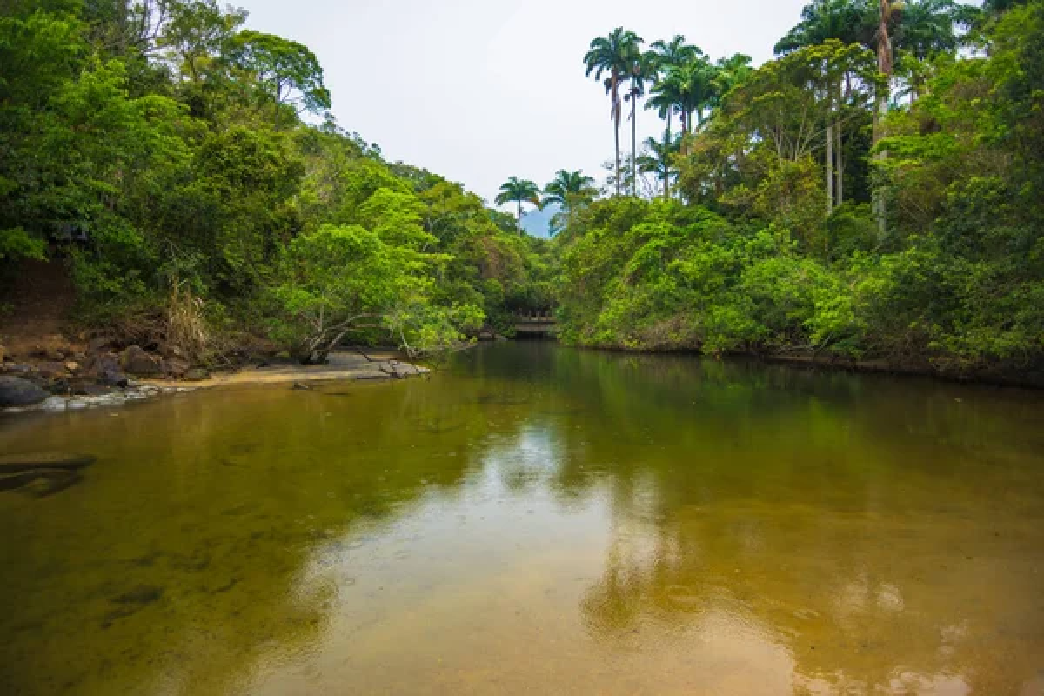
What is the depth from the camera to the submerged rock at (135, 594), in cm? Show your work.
Edge pixels: (116, 596), (161, 596)
Actual size parallel to the image plane ~ 33.8 cm
Apparent size = 161 - 116 = 45 px
Focal length ~ 590 px
Depth = focal length * actual size / apparent size = 590 * 33.8 / 45 = 443.2 cm
